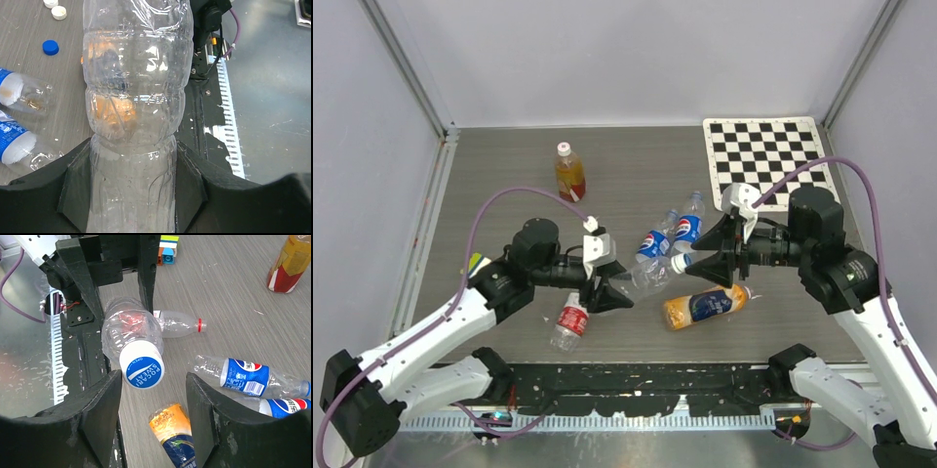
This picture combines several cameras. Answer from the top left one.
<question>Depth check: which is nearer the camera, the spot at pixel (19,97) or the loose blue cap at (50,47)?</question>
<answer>the spot at pixel (19,97)</answer>
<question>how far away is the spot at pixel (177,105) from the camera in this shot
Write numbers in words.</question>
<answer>one hundred fifteen millimetres</answer>
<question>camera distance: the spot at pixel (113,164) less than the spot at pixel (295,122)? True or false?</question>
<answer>true</answer>
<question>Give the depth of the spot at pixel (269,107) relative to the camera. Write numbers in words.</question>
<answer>four hundred sixty-one millimetres</answer>
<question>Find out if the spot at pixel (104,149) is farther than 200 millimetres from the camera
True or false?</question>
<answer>false</answer>
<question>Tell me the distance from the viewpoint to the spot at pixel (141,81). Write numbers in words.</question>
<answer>one hundred one millimetres</answer>
